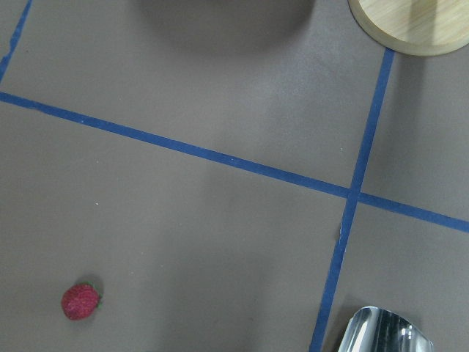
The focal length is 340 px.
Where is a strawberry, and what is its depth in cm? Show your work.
Location: (79, 301)
Edges: (68, 289), (91, 313)
Apparent size = sqrt((91 - 68)^2 + (313 - 289)^2) = 33 px
True size ≈ 3.1 cm
Depth = focal length * true size / apparent size = 340 * 3.1 / 33 = 31.9 cm
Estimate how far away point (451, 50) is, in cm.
34.4
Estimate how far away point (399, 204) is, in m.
0.323
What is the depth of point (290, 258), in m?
0.320
